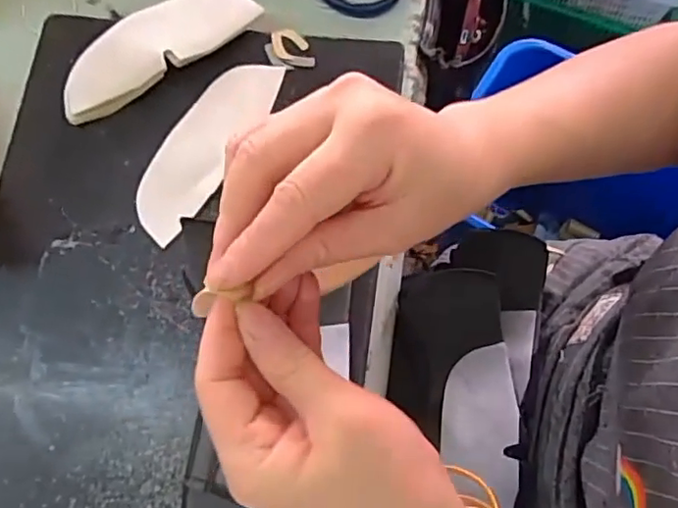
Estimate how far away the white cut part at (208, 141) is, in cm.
45.0
